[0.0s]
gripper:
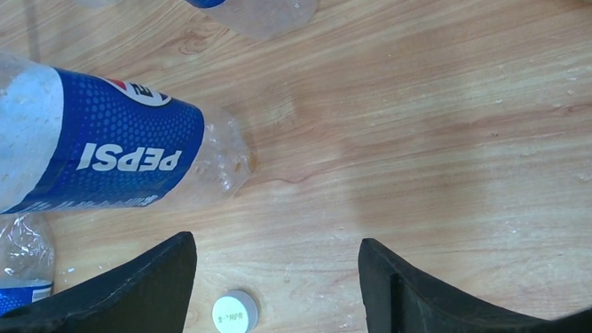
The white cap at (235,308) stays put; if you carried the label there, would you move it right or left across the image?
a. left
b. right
b. right

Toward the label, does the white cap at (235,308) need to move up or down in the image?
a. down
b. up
b. up

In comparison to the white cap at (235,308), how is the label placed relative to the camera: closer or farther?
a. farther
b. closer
b. closer

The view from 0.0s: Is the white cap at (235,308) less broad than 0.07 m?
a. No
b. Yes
b. Yes

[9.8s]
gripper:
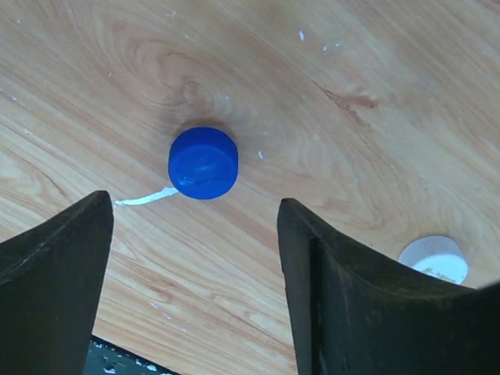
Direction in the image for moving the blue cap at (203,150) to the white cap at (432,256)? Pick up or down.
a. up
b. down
b. down

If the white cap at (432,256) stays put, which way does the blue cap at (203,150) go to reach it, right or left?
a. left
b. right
b. right

